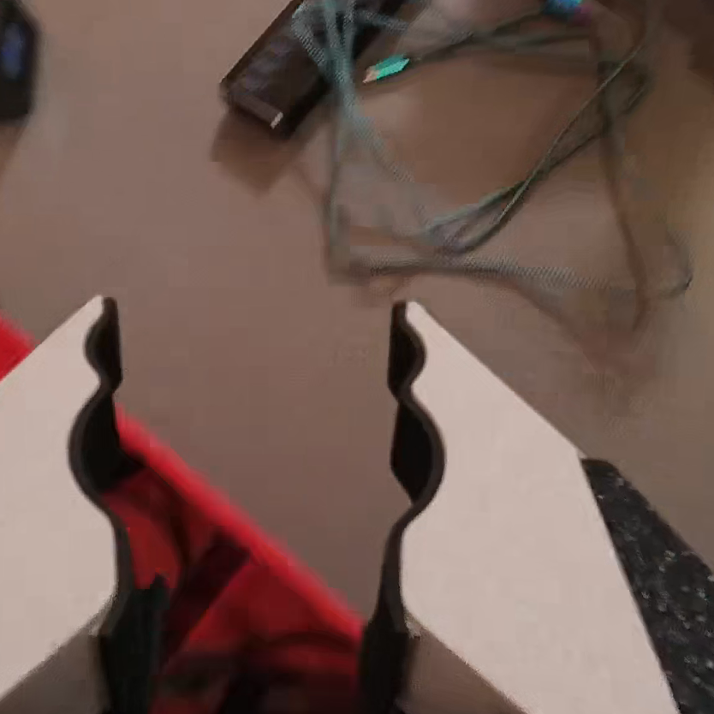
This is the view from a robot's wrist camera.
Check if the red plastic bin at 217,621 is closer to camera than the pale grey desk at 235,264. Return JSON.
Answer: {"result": true}
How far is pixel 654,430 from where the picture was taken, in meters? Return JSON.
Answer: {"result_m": 0.350}
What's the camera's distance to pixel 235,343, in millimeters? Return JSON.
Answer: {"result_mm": 382}
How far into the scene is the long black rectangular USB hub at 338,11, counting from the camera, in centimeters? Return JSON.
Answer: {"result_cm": 41.1}
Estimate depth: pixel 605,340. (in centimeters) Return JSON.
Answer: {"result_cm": 36.5}
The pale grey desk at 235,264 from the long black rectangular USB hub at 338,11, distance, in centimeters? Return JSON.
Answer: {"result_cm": 16.0}
